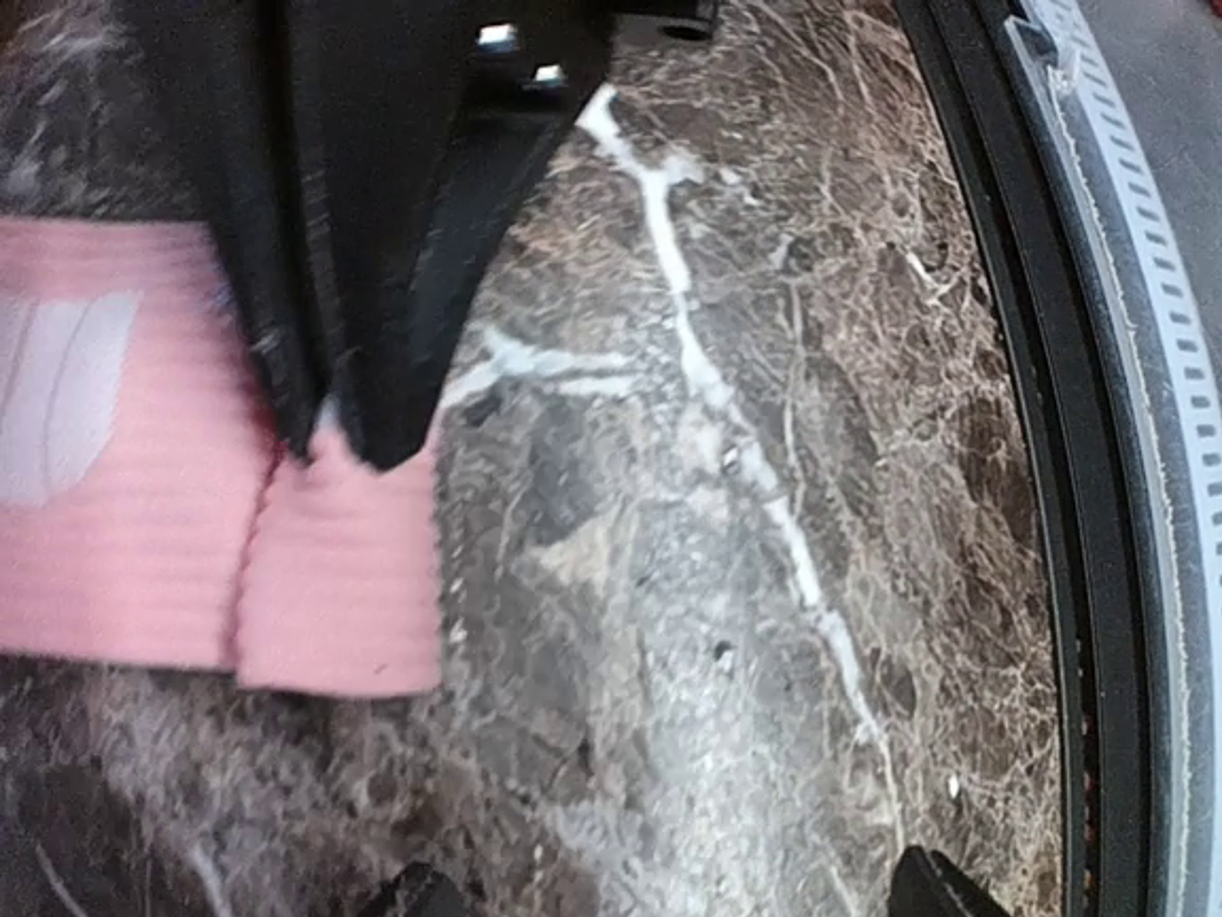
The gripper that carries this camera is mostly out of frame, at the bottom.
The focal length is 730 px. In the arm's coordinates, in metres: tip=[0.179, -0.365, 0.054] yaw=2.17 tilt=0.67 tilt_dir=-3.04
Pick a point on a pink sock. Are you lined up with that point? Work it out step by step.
Pink sock: pixel (170, 510)
Where the gripper would land if it went straight down: (601, 827)
Offset right in the picture ≈ -0.078 m
Offset up in the picture ≈ 0.057 m
Picture right, in the arm's axes = (cos(yaw), sin(yaw)) = (cos(2.17), sin(2.17)) = (-0.564, 0.826)
Picture up, in the arm's axes = (-sin(yaw), cos(yaw)) = (-0.826, -0.564)
Move = offset right × picture right + offset up × picture up = -0.078 × (-0.564, 0.826) + 0.057 × (-0.826, -0.564) = (-0.003, -0.097) m
New position = tip + move = (0.179, -0.365) + (-0.003, -0.097) = (0.176, -0.462) m
Length of the move = √((-0.003)² + (-0.097)²) = 0.097 m
Lined up (within 0.02 m)? 0.097 ≥ 0.02, so no
